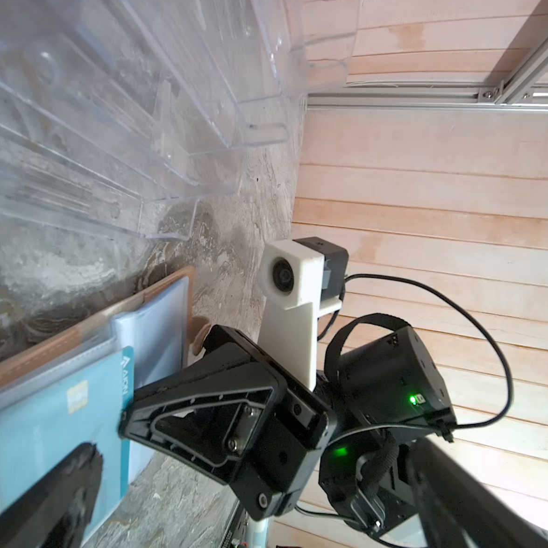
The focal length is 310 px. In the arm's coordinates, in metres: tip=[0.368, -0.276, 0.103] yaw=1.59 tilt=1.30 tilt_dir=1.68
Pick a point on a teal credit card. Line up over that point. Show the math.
Teal credit card: pixel (69, 414)
Spot straight below the gripper: (50, 401)
Error right in the picture: about 0.005 m
Error up in the picture: about -0.011 m
Picture right, in the arm's axes = (cos(yaw), sin(yaw)) = (cos(1.59), sin(1.59)) = (-0.019, 1.000)
Picture up, in the arm's axes = (-sin(yaw), cos(yaw)) = (-1.000, -0.019)
Move = error right * picture right + error up * picture up = 0.005 * (-0.019, 1.000) + (-0.011) * (-1.000, -0.019) = (0.011, 0.005) m
Goal = tip + move = (0.368, -0.276) + (0.011, 0.005) = (0.379, -0.271) m
Distance to move = sqrt(0.011^2 + 0.005^2) = 0.012 m
Lined up before the move (within 0.02 m)? 0.012 < 0.02, so yes
